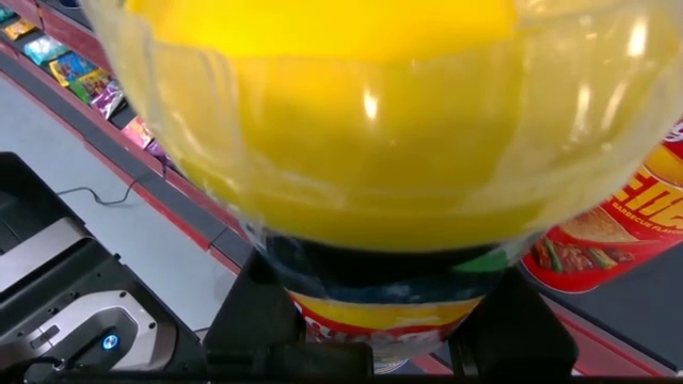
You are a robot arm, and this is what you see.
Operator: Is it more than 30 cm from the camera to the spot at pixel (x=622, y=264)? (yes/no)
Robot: no
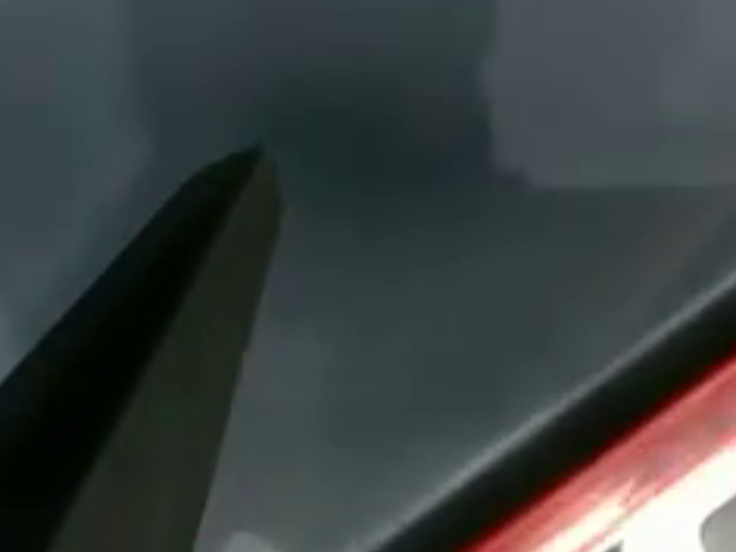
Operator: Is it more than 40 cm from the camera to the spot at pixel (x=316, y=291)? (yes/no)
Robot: no
